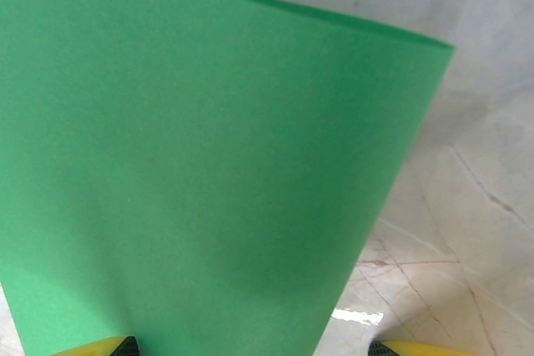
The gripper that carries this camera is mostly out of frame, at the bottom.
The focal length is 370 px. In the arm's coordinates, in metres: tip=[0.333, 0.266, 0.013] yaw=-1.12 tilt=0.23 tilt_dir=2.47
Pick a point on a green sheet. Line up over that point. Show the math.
Green sheet: at (181, 150)
Spot straight below the gripper: (258, 354)
Gap right in the image ≈ -0.013 m
Gap up in the image ≈ 0.053 m
Image right, in the arm's axes = (cos(yaw), sin(yaw)) = (cos(-1.12), sin(-1.12)) = (0.436, -0.900)
Image up, in the arm's axes = (-sin(yaw), cos(yaw)) = (0.900, 0.436)
Move = gap right × image right + gap up × image up = -0.013 × (0.436, -0.900) + 0.053 × (0.900, 0.436) = (0.042, 0.035) m
Target = tip + move = (0.333, 0.266) + (0.042, 0.035) = (0.375, 0.301) m
Distance to move = √(0.042² + 0.035²) = 0.055 m
Lined up before moving (within 0.02 m)? 0.055 ≥ 0.02, so no
